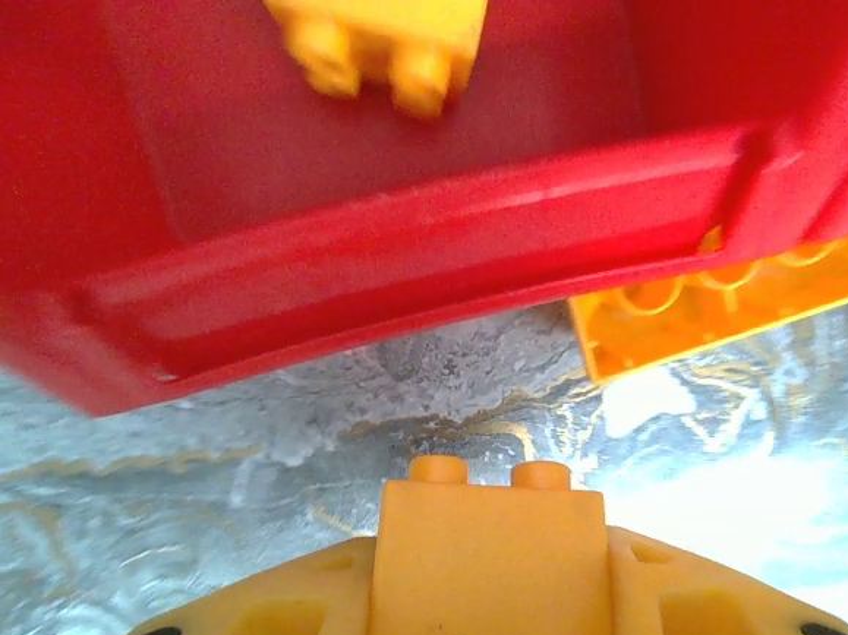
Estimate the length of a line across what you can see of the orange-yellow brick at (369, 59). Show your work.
Actual size: about 2.9 cm
Opposite edges: (295, 59), (475, 59)
Apparent size = 475 - 295 = 180 px
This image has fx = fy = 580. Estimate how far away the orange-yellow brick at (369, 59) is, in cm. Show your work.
Depth = focal length * actual size / apparent size = 580 * 2.9 / 180 = 9.3 cm
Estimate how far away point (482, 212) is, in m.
0.077
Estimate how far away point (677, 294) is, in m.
0.107
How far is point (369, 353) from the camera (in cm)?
12.4
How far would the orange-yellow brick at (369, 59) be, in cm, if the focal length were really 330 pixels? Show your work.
Depth = focal length * actual size / apparent size = 330 * 2.9 / 180 = 5.3 cm
